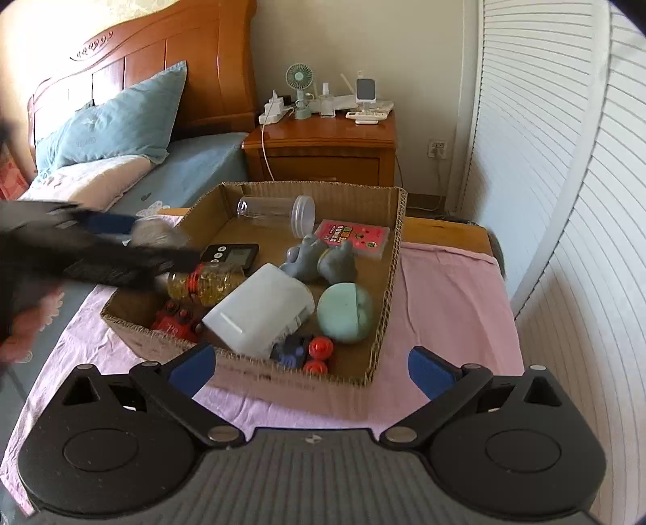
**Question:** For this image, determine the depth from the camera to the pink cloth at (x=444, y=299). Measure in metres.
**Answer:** 0.303 m

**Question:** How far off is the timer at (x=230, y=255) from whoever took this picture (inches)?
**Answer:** 13.8 in

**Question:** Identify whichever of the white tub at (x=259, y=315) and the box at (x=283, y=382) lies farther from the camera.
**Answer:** The white tub

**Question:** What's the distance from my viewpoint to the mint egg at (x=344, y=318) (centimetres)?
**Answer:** 25.1 cm

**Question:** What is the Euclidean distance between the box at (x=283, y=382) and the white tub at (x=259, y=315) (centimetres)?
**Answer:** 6.7 cm

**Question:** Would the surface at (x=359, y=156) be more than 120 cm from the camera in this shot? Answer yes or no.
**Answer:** No

